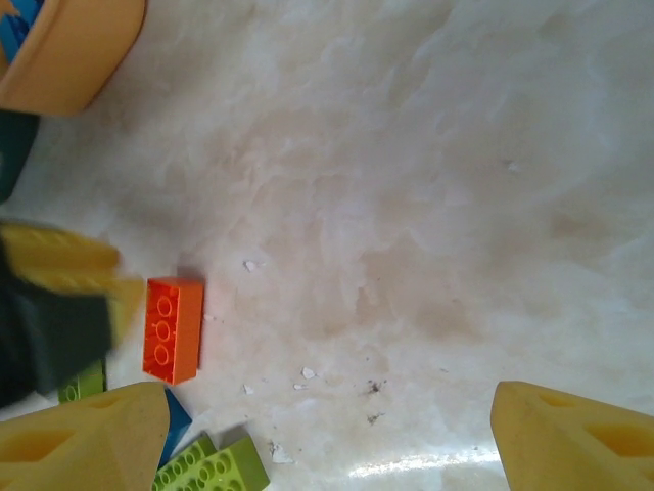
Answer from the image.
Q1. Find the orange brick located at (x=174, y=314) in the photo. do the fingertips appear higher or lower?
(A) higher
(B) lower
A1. B

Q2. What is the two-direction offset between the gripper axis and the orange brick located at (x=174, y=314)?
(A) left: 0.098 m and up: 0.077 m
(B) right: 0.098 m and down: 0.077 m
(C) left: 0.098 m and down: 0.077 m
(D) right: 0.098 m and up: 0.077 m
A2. C

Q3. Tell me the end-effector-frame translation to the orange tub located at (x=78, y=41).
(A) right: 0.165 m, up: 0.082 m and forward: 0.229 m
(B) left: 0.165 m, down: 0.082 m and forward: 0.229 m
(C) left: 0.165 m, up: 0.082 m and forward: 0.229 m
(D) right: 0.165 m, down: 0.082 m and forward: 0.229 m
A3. C

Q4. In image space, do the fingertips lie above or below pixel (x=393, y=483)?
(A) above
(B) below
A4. A

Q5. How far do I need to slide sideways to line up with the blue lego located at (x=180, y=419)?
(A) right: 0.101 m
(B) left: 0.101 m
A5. B

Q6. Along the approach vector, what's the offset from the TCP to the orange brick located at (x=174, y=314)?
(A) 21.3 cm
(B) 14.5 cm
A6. B

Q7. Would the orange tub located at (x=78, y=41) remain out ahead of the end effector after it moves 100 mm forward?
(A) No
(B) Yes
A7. B

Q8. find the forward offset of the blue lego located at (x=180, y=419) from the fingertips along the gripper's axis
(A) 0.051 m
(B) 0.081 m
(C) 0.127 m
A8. C

